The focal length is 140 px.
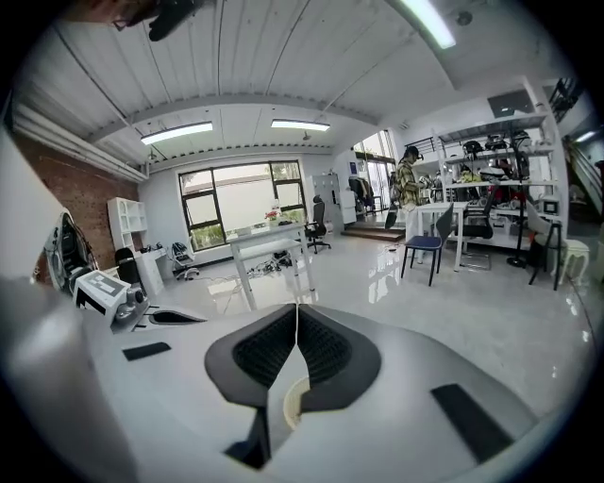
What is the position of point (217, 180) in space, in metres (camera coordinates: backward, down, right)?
(-3.513, -1.557, -2.268)

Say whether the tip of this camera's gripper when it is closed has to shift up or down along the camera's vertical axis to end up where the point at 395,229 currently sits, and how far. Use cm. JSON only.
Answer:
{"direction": "up", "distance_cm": 20.7}

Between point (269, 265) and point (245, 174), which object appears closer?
point (269, 265)

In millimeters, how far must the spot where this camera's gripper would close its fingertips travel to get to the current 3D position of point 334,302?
1400

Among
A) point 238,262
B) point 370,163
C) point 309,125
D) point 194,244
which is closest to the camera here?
point 238,262

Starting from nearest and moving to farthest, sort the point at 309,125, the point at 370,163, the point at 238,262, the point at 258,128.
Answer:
1. the point at 238,262
2. the point at 309,125
3. the point at 258,128
4. the point at 370,163

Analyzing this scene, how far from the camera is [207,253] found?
11.027ft

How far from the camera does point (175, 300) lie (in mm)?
1676

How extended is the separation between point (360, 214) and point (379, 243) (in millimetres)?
2306

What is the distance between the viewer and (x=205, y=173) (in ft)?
10.969

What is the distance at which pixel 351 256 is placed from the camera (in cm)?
247.2

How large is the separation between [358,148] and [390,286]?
4988 millimetres

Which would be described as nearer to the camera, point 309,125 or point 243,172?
point 309,125

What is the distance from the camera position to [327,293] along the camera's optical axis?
1489 millimetres

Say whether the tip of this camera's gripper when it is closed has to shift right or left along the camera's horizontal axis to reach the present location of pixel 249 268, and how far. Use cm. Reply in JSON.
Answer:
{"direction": "left", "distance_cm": 96.7}

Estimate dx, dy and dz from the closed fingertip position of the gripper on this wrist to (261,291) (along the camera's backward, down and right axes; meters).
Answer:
(-1.674, 0.670, -0.482)

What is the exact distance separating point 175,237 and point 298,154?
428.7cm

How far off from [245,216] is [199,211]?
130.4 cm

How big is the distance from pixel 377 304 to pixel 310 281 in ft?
2.480

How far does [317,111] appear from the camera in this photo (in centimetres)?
216.5

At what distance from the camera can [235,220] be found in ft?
12.508

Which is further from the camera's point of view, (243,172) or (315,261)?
(243,172)

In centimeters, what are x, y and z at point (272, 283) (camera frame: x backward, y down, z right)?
(-196.2, 67.5, -38.2)

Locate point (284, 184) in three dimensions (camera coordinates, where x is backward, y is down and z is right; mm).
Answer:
(-4290, -1628, -449)

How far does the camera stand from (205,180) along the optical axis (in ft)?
11.078

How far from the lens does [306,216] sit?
468.4 cm

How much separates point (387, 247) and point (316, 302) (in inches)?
76.30
